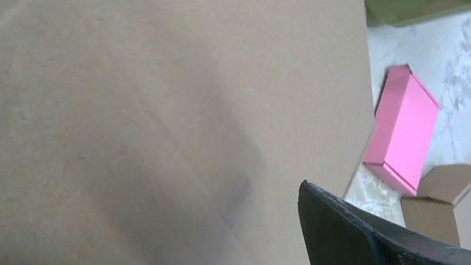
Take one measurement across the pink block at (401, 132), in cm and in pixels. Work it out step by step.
Physical size ~ 13.3 cm
Endpoints: (387, 183), (417, 78)
Size in the image = sqrt((417 - 387)**2 + (183 - 78)**2) = 109 px
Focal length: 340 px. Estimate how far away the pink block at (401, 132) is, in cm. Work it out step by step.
Distance = focal length * physical size / size in the image = 340 * 13.3 / 109 = 41.5 cm
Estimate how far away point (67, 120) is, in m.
0.080
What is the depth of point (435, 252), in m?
0.073
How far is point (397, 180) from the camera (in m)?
0.392
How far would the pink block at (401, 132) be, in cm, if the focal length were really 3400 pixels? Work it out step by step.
Distance = focal length * physical size / size in the image = 3400 * 13.3 / 109 = 414.9 cm
